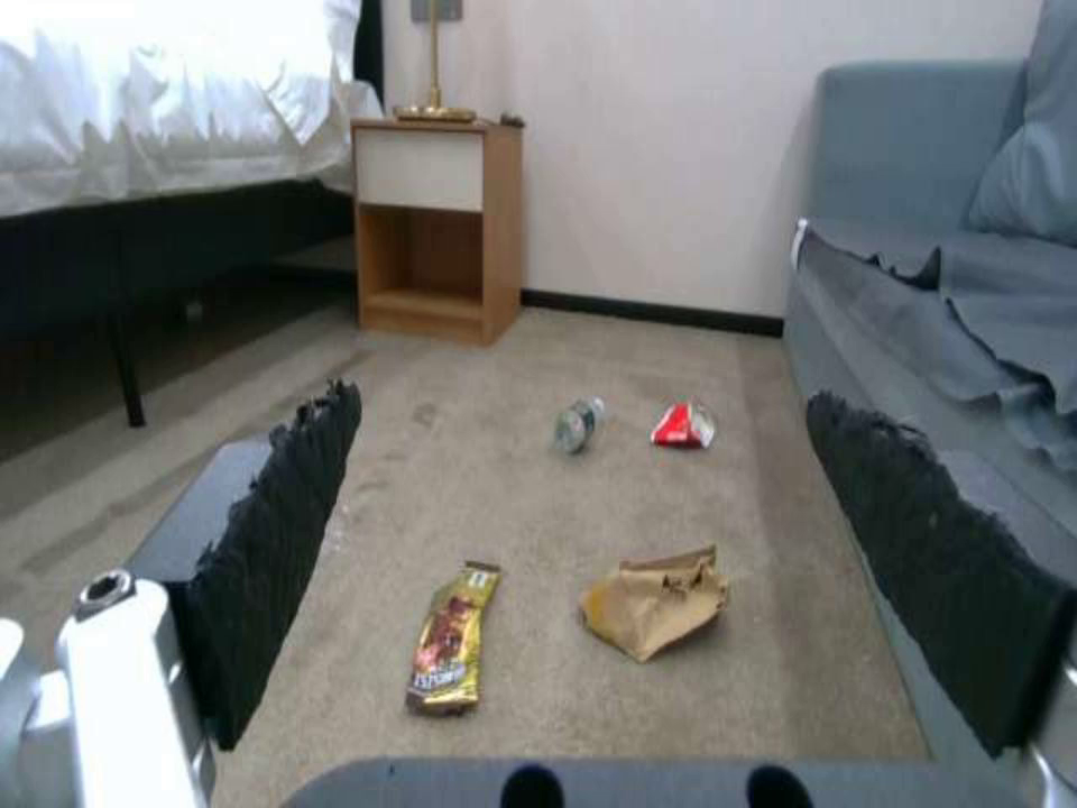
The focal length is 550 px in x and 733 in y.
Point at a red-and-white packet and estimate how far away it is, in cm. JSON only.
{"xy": [686, 424], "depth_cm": 110.0}
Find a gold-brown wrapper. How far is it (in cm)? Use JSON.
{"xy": [453, 640], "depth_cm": 62.9}
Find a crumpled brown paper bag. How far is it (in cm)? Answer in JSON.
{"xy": [656, 600], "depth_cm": 65.7}
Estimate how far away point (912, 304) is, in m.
0.64
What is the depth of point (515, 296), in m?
1.74
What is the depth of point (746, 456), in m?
1.07
